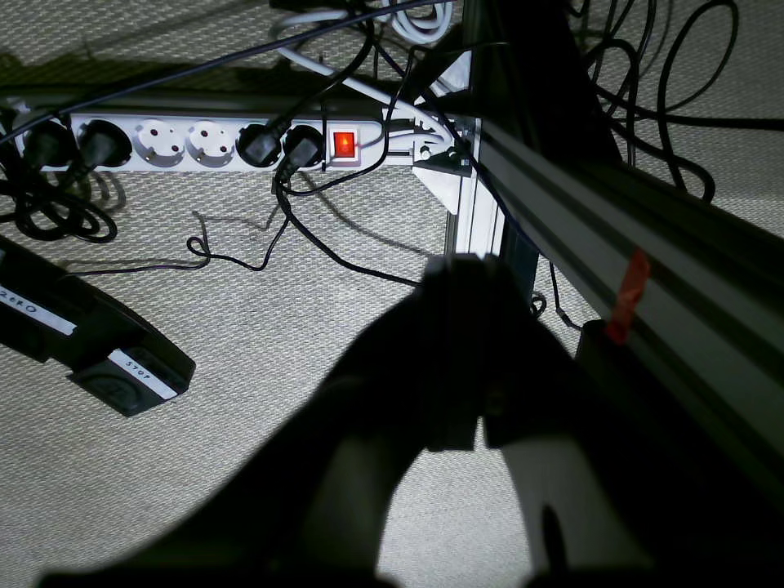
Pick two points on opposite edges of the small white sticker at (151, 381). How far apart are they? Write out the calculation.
Physical span ~ 10.2 cm
Edge pixels: (112, 352), (173, 397)
Span in pixels = sqrt((173 - 112)**2 + (397 - 352)**2) = 76 px
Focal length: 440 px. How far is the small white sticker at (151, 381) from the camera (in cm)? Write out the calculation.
Distance from the camera = focal length * physical span / span in pixels = 440 * 10.2 / 76 = 59.1 cm
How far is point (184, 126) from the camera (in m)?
0.460
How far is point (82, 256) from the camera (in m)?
0.596
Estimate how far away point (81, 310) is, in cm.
57.9
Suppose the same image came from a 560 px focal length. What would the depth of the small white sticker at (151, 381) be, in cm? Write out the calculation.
Distance from the camera = focal length * physical span / span in pixels = 560 * 10.2 / 76 = 75.2 cm
